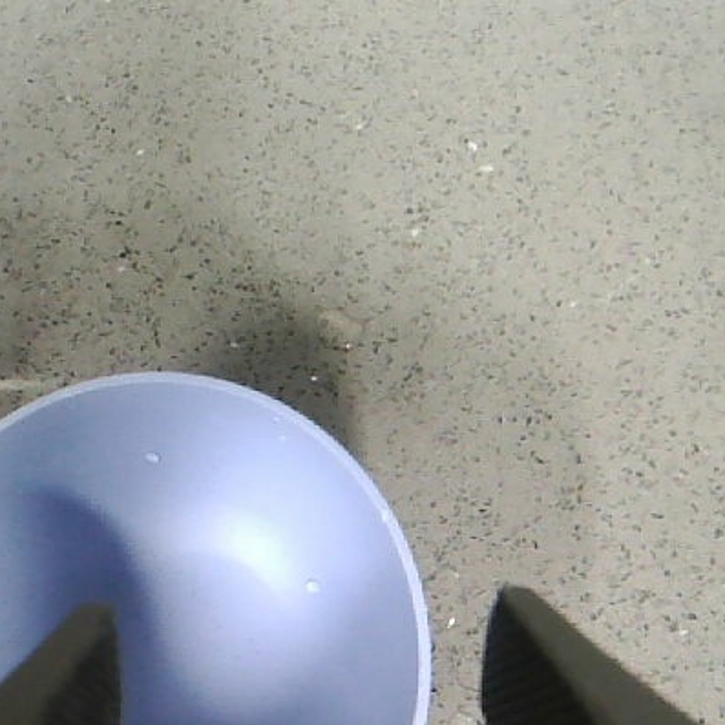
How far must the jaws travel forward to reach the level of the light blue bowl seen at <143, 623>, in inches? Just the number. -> 6.0
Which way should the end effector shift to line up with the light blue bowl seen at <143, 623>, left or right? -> left
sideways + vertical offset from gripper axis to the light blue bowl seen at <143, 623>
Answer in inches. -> left by 2.0, then down by 3.7
